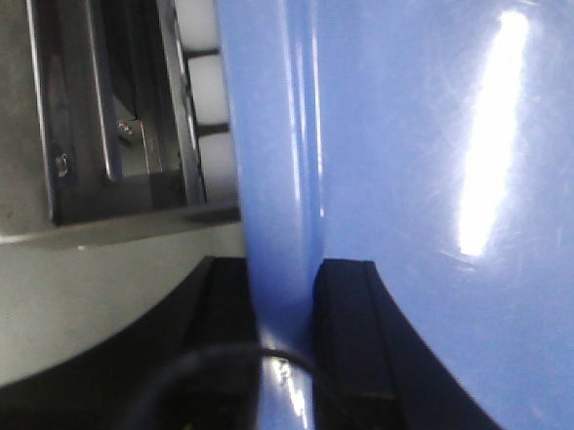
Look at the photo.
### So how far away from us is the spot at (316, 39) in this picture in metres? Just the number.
0.149

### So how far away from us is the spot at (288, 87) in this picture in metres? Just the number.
0.092

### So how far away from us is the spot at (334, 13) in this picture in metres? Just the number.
0.148

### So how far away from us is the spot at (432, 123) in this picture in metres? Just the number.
0.157

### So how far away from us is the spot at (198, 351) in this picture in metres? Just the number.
0.078

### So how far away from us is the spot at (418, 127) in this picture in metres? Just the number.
0.157

